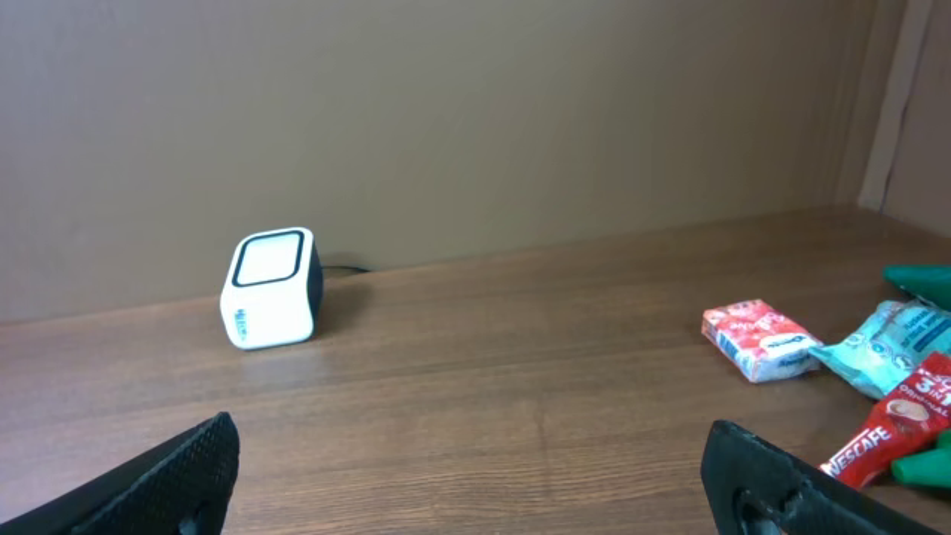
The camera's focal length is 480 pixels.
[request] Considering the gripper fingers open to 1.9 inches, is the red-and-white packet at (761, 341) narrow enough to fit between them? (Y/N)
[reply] N
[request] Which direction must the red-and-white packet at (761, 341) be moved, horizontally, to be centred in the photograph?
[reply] Left
